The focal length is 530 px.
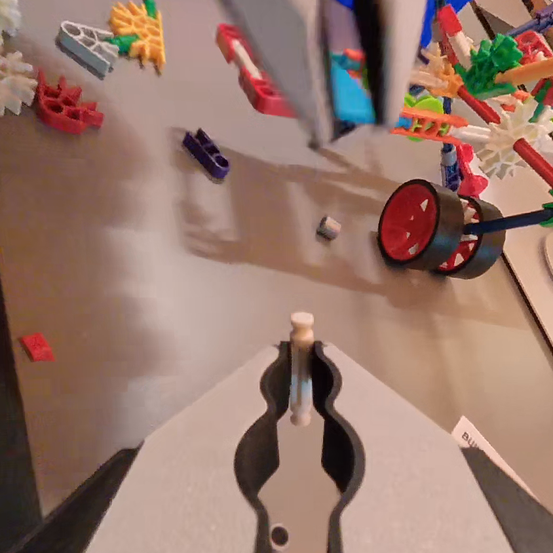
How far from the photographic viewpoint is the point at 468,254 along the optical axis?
29.5 cm

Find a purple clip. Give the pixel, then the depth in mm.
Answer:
(206, 154), 255 mm

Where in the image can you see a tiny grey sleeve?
(328,227)

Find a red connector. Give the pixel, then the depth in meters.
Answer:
(65,102), 0.232 meters

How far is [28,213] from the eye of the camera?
0.196m

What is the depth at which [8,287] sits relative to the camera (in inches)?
6.88

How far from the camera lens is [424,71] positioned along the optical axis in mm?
302

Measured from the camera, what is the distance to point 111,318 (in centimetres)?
18.6

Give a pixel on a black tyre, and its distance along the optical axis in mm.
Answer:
[422,226], 283 mm

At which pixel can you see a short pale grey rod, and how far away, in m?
(301, 368), 0.133 m

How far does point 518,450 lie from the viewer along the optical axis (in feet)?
0.834

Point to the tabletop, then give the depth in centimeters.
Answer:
(95, 259), 19.8 centimeters

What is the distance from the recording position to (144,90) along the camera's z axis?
26.9 cm
